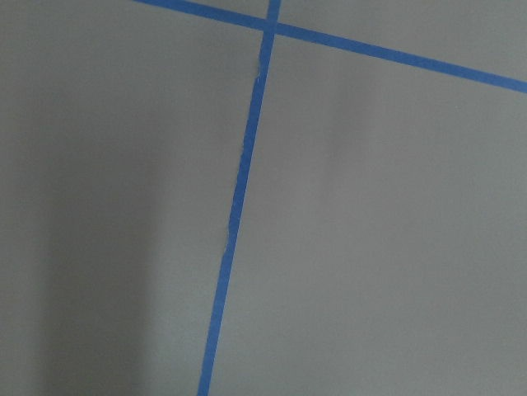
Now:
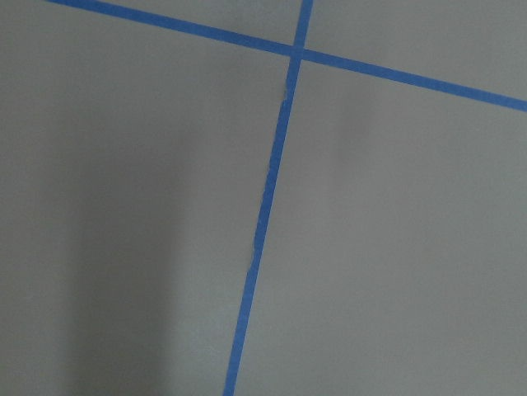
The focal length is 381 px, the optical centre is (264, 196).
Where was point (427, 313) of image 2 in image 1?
[407, 294]
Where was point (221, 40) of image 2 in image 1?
[190, 13]
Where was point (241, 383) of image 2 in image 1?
[218, 369]
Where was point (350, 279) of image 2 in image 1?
[328, 261]
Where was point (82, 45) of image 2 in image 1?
[41, 19]
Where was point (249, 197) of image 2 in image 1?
[223, 179]
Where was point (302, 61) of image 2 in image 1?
[276, 35]
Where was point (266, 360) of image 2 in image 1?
[243, 346]
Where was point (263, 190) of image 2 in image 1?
[238, 172]
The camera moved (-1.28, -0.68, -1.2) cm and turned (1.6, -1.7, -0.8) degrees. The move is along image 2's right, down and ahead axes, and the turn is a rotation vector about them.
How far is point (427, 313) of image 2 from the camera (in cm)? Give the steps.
In image 1: (407, 294)
Lens distortion: small
Corrected for the turn = (407, 294) rotated by (-1.6, 1.7, 0.8) degrees = (420, 309)
Shift in x = 420 - 427 = -7 px, too small to triangulate
Depth by eye: about 36.9 cm
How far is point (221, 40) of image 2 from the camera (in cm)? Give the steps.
In image 1: (190, 13)
Lens distortion: small
Corrected for the turn = (190, 13) rotated by (-1.6, 1.7, 0.8) degrees = (205, 26)
Shift in x = 205 - 221 = -16 px
Pixels from centre = 205 - 264 = -59 px
Depth = (focal length * move right - pixels from centre * move ahead) / shift = (381 * (-1.28) - (-59) * (-1.2)) / (-16) = (-487.68 - 70.8) / (-16) = -558.48 / (-16) = 34.9 cm
